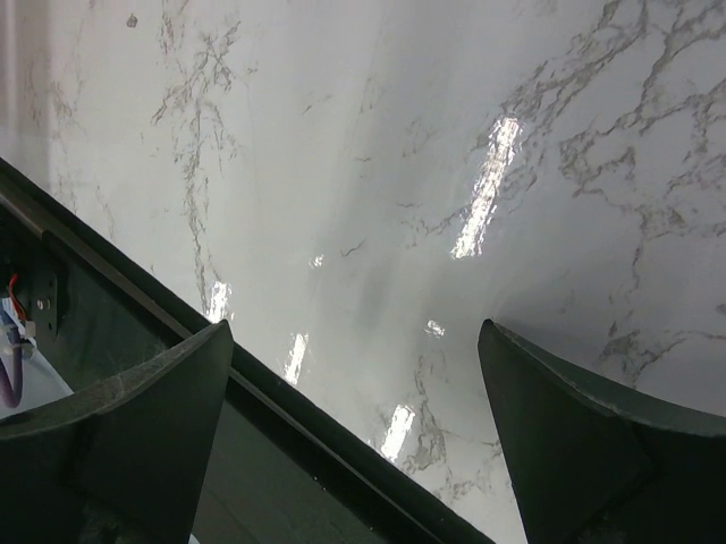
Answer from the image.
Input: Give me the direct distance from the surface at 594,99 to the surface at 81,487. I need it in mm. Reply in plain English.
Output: Straight-line distance, the surface at 594,99 to the surface at 81,487: 148 mm.
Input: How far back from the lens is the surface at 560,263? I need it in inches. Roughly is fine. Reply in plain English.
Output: From the lens, the surface at 560,263 is about 5 in away.
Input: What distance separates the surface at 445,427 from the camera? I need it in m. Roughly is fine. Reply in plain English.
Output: The range from the camera to the surface at 445,427 is 0.17 m.
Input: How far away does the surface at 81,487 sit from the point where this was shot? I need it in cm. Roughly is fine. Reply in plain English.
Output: The distance from the camera to the surface at 81,487 is 7 cm.
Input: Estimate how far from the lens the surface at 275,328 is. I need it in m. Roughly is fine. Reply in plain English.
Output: The distance between the lens and the surface at 275,328 is 0.22 m.
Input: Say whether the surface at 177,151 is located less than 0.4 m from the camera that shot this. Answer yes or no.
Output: Yes.
